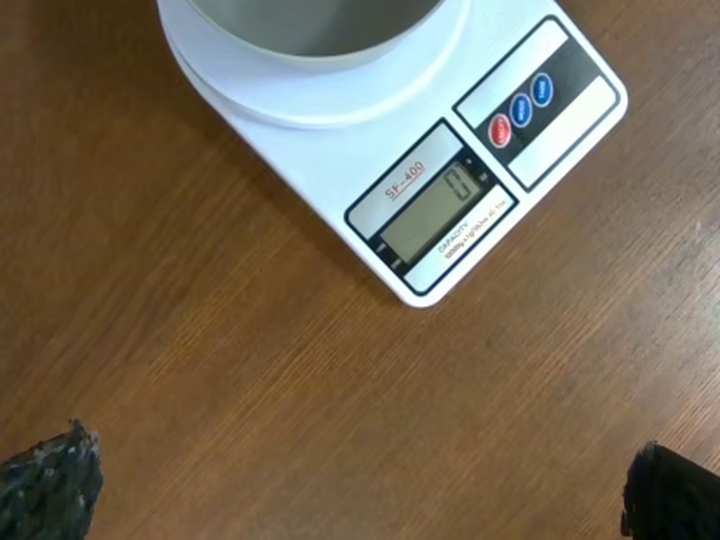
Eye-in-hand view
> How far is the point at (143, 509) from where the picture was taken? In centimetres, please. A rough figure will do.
29 cm, roughly.
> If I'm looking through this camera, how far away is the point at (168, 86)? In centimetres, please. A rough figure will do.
Its depth is about 29 cm.
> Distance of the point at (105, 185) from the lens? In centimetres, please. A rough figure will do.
Around 29 cm.
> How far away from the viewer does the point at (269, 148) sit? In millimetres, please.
I'd say 266 mm.
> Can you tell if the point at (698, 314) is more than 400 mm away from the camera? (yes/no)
no
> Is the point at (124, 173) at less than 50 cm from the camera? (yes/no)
yes
